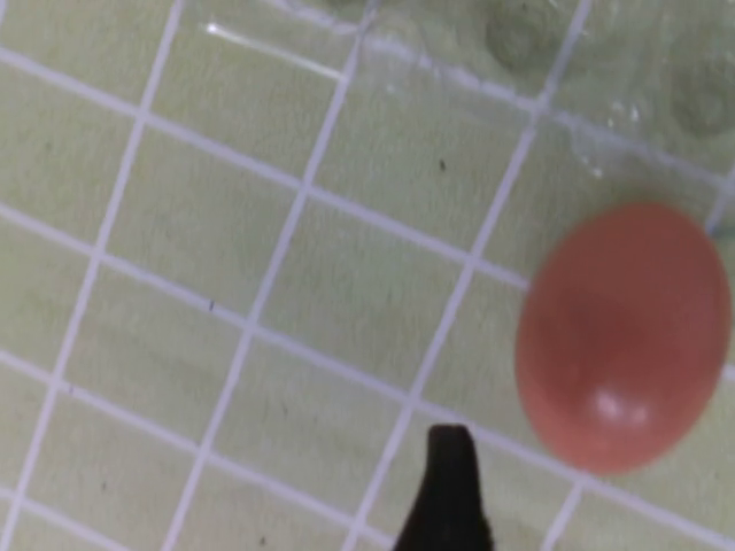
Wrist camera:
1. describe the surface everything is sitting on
It's a pale greenish-yellow surface with a grid of light lines and small dark specks.
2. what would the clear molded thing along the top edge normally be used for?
probably holding or packaging small items
3. Judging from the image, how far is the point at (120, 364) from the egg located at (620, 339)? (Unit: cm)
14.4 cm.
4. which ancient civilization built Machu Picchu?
Machu Picchu was built by the Inca in the 15th century.
5. between the point at (416, 30) and the point at (120, 364) which is further from camera
The point at (120, 364).
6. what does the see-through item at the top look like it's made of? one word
Plastic
7. The point at (709, 471) is less than 14 cm from camera, true? Reply YES or NO.
NO.
8. Tell me how far into the scene the egg located at (620, 339) sits, measured from the camera. (Unit: cm)
15.3 cm.
